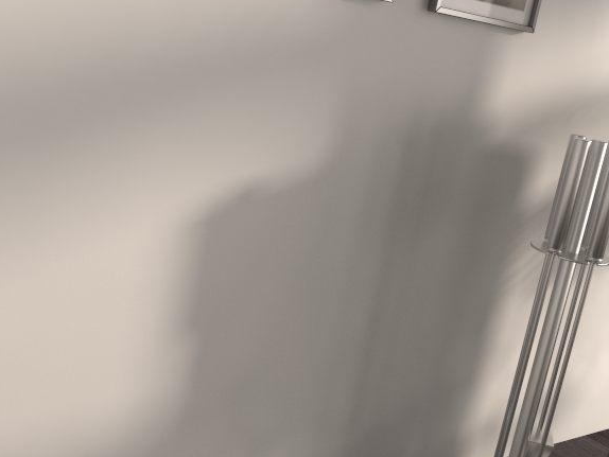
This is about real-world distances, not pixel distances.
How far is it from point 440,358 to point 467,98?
763 millimetres

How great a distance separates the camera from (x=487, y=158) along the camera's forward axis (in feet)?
8.44

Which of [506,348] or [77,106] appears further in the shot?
[506,348]

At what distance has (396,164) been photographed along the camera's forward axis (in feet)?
7.71

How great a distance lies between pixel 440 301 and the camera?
262 centimetres

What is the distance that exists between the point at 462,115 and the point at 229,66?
76cm

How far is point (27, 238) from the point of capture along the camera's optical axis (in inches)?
69.7

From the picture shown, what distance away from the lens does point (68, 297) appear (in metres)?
1.86

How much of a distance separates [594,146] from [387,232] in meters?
0.55

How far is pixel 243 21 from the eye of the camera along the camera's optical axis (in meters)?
1.94

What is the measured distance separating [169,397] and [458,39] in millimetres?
1124

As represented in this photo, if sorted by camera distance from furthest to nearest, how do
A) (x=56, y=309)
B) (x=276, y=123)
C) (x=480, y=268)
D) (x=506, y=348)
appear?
(x=506, y=348)
(x=480, y=268)
(x=276, y=123)
(x=56, y=309)

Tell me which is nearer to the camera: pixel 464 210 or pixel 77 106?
pixel 77 106

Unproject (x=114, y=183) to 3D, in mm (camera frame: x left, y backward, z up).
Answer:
(373, -1855, 87)

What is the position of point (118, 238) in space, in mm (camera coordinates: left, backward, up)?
(374, -1896, -20)

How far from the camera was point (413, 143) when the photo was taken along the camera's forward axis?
7.76 feet

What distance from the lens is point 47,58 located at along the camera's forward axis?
1695mm

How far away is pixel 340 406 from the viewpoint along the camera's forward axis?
2.48 meters

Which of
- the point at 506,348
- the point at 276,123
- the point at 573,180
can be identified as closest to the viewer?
the point at 276,123

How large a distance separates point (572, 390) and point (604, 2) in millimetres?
1332

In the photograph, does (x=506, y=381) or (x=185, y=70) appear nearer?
(x=185, y=70)

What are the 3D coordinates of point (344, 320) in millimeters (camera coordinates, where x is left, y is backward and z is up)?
(-102, -2394, -236)

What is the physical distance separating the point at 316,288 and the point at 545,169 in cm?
88
